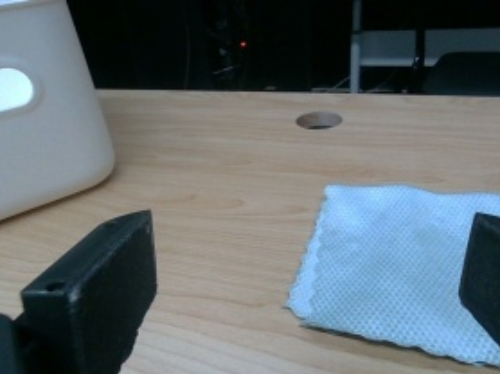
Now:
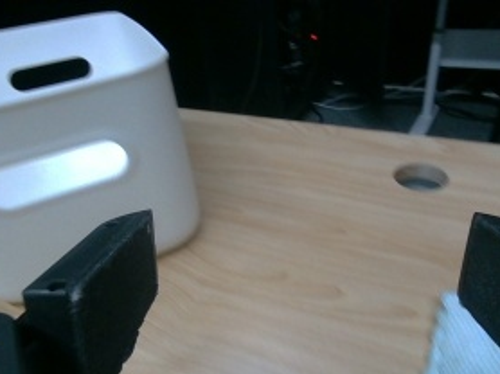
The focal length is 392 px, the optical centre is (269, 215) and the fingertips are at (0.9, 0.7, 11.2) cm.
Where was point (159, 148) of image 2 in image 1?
[64, 79]
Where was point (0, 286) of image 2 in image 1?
out of view
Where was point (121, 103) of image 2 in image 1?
[23, 29]
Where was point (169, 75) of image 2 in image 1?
[70, 10]
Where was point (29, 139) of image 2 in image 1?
out of view
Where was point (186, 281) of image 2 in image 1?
[102, 210]
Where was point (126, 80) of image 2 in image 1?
[27, 6]
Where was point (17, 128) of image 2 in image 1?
out of view
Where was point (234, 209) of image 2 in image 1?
[150, 156]
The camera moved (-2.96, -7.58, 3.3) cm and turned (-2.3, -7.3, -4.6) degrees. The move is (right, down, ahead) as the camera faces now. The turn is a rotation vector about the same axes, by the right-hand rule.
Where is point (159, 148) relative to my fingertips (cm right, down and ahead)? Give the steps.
Same point in image 1: (64, 79)
Lens distortion: small
With the camera's turn undone = (64, 79) rotated by (2.3, 7.3, 4.6) degrees = (133, 55)
Shift in y = 55 - 148 = -93 px
Pixels from centre = 55 - 215 = -160 px
Depth = (focal length * move down - pixels from centre * move ahead) / shift = (392 * (-7.58) - (-160) * 3.3) / (-93) = (-2971.36 - (-528)) / (-93) = -2443.36 / (-93) = 26.3 cm
Right of the camera = (x - centre x) * depth / focal length = (159 - 269) * 26.3 / 392 = -7.4 cm
Down from the camera = (y - centre y) * depth / focal length = (148 - 215) * 26.3 / 392 = -4.5 cm
From the fingertips = (right, down, depth) - fingertips = (-7.4, -4.5, 26.3) - (0.9, 0.7, 11.2) = (-8.3, -5.2, 15.1) cm
Would the fingertips close on that exact spot? no
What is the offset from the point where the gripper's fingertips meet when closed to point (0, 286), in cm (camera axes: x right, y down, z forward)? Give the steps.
Same point in image 1: out of view, so can't triangulate
Depth by eye ~ 26.8 cm
Right of the camera = (x - centre x) * depth / focal length = (0 - 269) * 26.8 / 392 = -18.4 cm
Down from the camera = (y - centre y) * depth / focal length = (286 - 215) * 26.8 / 392 = 4.9 cm
From the fingertips = (right, down, depth) - fingertips = (-18.4, 4.9, 26.8) - (0.9, 0.7, 11.2) = (-19.3, 4.2, 15.6) cm
Would the fingertips close on that exact spot? no
